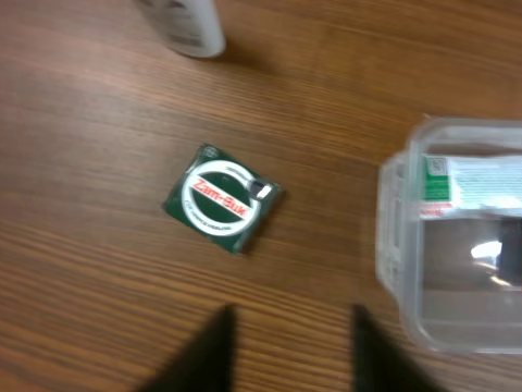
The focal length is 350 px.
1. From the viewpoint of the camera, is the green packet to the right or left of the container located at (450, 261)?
left
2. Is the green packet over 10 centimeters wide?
no
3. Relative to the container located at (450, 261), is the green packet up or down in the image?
up
